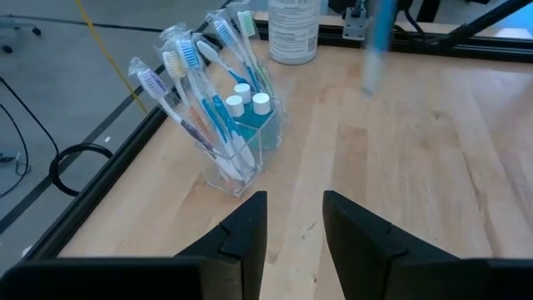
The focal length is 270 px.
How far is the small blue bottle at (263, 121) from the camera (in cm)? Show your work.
True size ≈ 3.4 cm
Edge pixels: (252, 125), (276, 117)
Apparent size = √((276 − 252)² + (125 − 117)²) = 25 px
Distance from the camera = focal length × true size ÷ apparent size = 270 × 3.4 ÷ 25 = 36.7 cm
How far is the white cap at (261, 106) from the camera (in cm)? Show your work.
True size ≈ 2.9 cm
Edge pixels: (260, 92), (262, 114)
Apparent size = √((262 − 260)² + (114 − 92)²) = 22 px
Distance from the camera = focal length × true size ÷ apparent size = 270 × 2.9 ÷ 22 = 35.6 cm
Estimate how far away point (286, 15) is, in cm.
51.7
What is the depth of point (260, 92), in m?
0.374
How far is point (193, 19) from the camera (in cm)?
291.9
